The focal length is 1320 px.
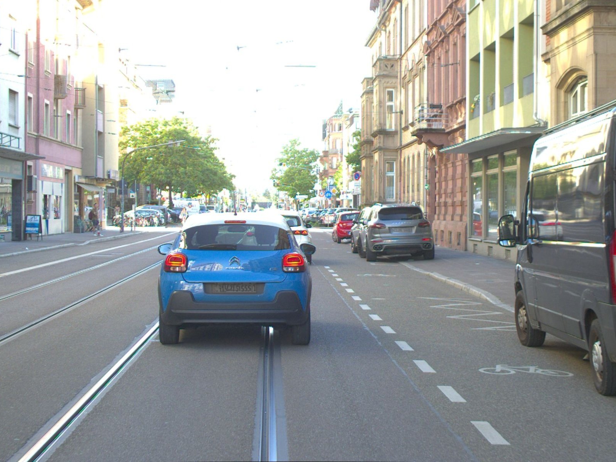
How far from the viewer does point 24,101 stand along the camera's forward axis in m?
57.8

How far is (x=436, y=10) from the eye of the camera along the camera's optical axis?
58508 millimetres

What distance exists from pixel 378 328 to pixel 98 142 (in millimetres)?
63085

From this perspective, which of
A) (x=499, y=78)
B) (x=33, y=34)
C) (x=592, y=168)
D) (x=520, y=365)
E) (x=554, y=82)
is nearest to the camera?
(x=592, y=168)

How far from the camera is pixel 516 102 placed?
37.9 m

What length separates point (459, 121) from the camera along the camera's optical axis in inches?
1940

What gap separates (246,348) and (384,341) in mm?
1924

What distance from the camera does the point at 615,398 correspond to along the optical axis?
11203 mm

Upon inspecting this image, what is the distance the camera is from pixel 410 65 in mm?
67907

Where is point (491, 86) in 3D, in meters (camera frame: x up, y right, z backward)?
(4.46, 5.71, -41.05)

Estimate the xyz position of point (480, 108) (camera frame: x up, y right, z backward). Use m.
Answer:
(4.04, 5.73, -43.91)

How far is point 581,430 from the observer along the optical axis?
9486 millimetres

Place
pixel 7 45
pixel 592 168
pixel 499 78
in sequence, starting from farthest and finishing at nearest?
pixel 7 45, pixel 499 78, pixel 592 168

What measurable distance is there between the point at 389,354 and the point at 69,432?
220 inches

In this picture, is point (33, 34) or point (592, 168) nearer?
point (592, 168)

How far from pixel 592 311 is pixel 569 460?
3.68m

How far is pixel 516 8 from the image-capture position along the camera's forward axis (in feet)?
122

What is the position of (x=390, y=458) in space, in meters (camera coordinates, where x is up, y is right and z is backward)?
(-1.41, 0.51, -8.24)

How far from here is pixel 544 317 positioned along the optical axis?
47.9 feet

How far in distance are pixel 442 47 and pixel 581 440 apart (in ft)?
150

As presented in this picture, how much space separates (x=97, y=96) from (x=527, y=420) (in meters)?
70.4

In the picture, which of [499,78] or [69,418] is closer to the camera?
[69,418]

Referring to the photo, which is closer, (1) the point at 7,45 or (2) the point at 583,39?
(2) the point at 583,39
